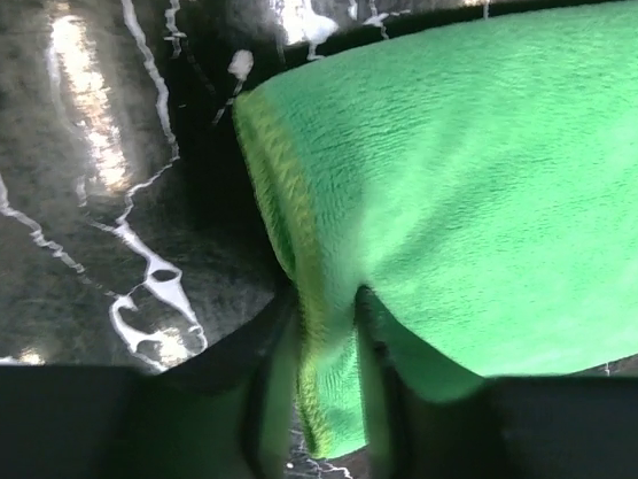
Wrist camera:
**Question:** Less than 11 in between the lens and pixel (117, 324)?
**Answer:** Yes

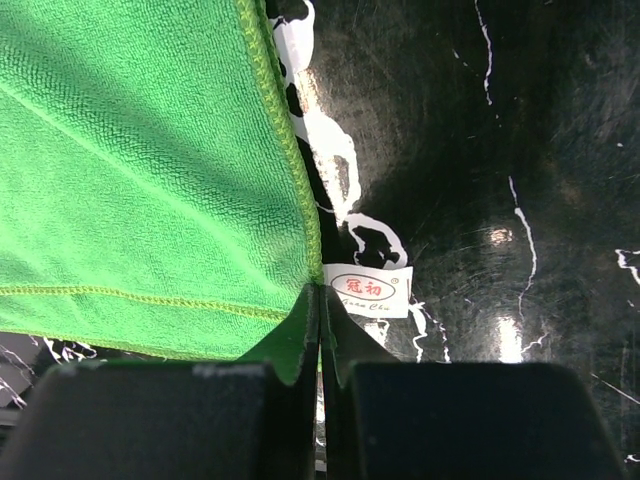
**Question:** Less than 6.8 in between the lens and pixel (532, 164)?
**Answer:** Yes

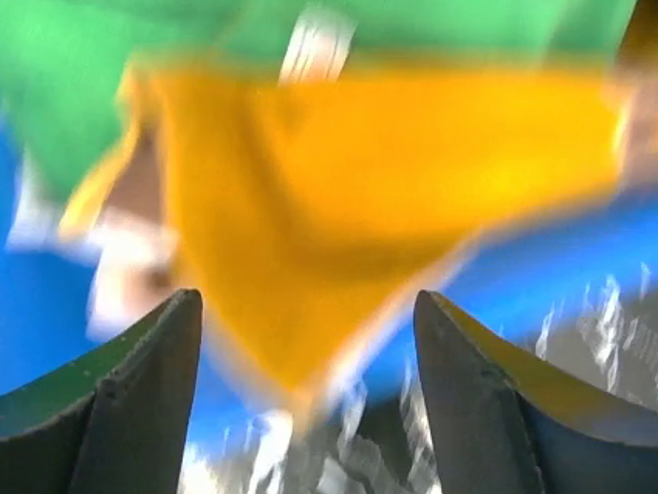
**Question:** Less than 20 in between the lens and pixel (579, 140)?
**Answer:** Yes

